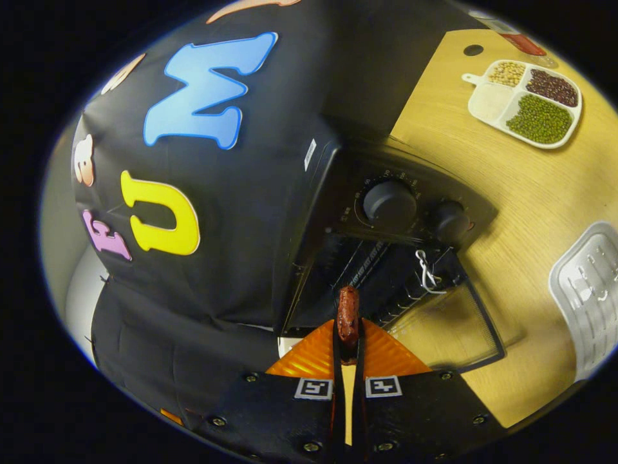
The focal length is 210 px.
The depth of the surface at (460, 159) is 20.3 cm.
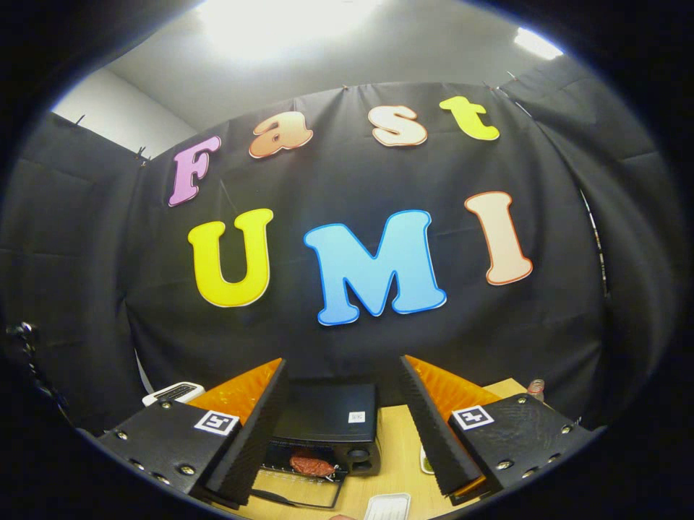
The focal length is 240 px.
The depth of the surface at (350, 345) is 59.2 cm.
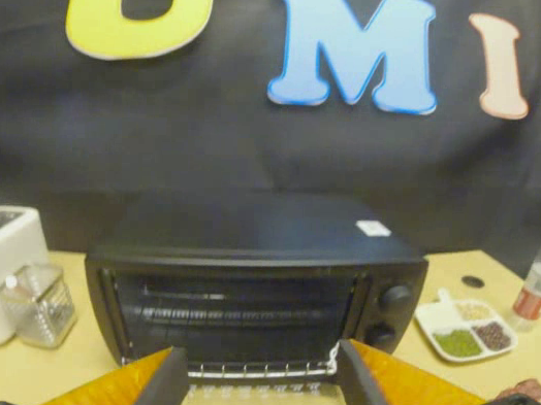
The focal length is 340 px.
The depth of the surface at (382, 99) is 60.9 cm.
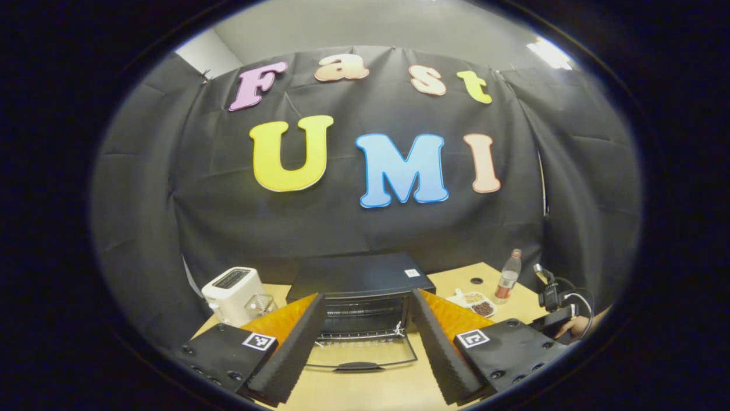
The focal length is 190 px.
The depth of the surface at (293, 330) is 7.6 cm.
